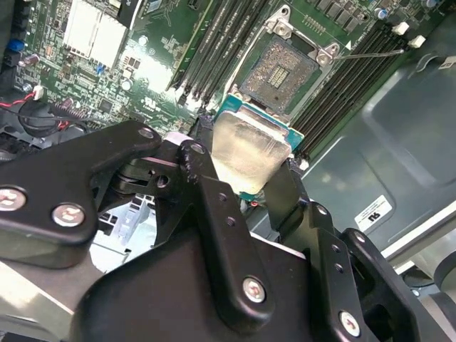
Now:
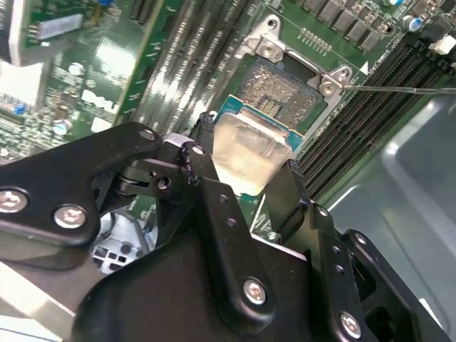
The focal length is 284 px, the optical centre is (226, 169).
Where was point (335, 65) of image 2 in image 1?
[327, 42]
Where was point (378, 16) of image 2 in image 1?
[358, 7]
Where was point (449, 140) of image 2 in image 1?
[406, 96]
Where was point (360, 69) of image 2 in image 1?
[346, 46]
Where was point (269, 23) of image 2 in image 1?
[283, 11]
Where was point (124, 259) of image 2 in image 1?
hidden
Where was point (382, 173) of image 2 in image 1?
[361, 124]
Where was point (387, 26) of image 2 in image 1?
[364, 15]
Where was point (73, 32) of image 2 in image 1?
[154, 11]
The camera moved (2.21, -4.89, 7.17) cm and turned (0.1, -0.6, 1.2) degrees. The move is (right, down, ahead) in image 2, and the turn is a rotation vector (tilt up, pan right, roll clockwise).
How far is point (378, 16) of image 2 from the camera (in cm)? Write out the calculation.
Same point in image 1: (358, 7)
Lens distortion: small
Without the rotation = (358, 7) rotated by (-0.1, 0.6, -1.2) degrees = (358, 4)
Shift in x = 358 − 378 = -20 px
Pixels from centre = 358 − 226 = 132 px
Depth = (focal length × move right − pixels from centre × move ahead) ÷ shift = (284 × 2.21 − 132 × 7.17) ÷ (-20) = (627.64 − 946.44) ÷ (-20) = -318.8 ÷ (-20) = 15.9 cm
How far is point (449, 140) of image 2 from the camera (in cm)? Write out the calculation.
Same point in image 1: (406, 96)
Lens distortion: small
Without the rotation = (406, 96) rotated by (-0.1, 0.6, -1.2) degrees = (409, 92)
Shift in y = 92 − 140 = -48 px
Pixels from centre = 92 − 169 = -77 px
Depth = (focal length × move down − pixels from centre × move ahead) ÷ shift = (284 × (-4.89) − (-77) × 7.17) ÷ (-48) = (-1388.76 − (-552.09)) ÷ (-48) = -836.67 ÷ (-48) = 17.4 cm
